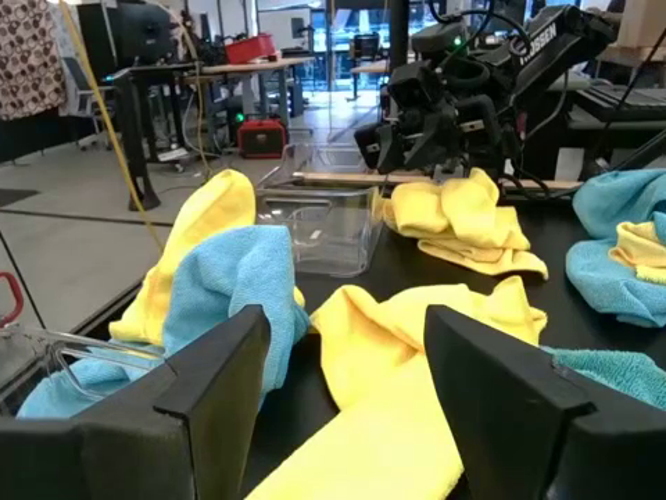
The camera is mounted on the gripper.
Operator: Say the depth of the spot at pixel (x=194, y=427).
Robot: 5.8 centimetres from the camera.
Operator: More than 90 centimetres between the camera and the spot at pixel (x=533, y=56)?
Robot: no
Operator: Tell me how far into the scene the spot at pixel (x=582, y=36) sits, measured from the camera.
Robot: Looks like 70.4 centimetres.
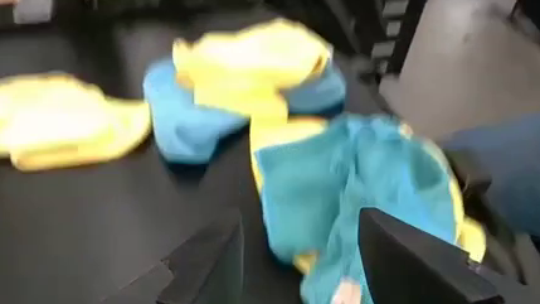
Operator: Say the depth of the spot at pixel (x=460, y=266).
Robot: 7.2 centimetres from the camera.
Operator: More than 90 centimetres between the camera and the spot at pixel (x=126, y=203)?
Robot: no
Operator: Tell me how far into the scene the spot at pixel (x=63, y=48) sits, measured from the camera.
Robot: Looks like 55.5 centimetres.
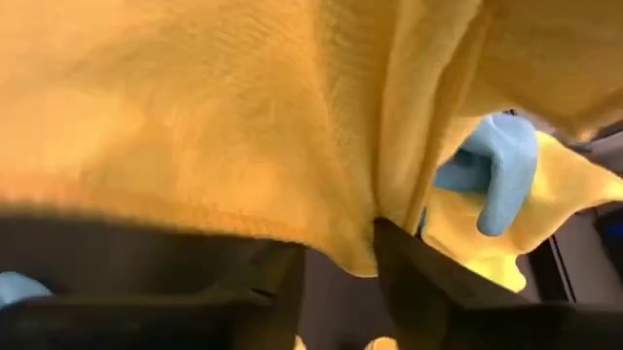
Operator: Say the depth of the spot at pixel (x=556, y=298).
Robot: 34.5 centimetres from the camera.
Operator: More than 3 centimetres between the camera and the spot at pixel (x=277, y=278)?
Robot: yes
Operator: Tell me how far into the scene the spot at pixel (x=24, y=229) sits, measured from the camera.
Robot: Looks like 19.6 centimetres.
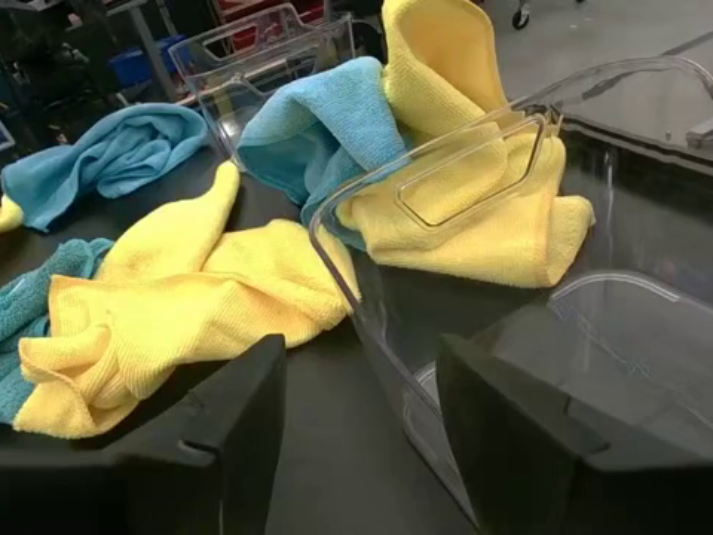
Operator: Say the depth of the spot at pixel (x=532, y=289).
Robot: 26.6 centimetres from the camera.
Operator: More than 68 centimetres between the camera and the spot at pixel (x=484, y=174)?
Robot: no
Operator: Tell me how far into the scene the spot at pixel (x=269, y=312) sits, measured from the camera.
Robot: Looks like 27.3 centimetres.
